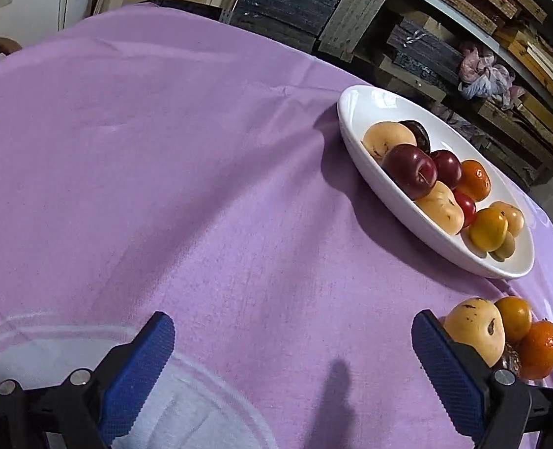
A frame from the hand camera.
Operator: Which is more close to camera, the spot at (135,183) or the spot at (474,285)?
Robot: The spot at (135,183).
Operator: Is the spot at (130,272) farther from the camera than the spot at (248,132), or is it the other way around?
Robot: The spot at (248,132).
Operator: Along the camera's depth axis, how much farther is the spot at (467,114) than the spot at (491,27) (centimeters)?
Robot: About 31.5 centimeters.
Operator: Depth estimate for the spot at (459,63), please. Report lengths in centimeters.
Robot: About 104.3 centimeters.
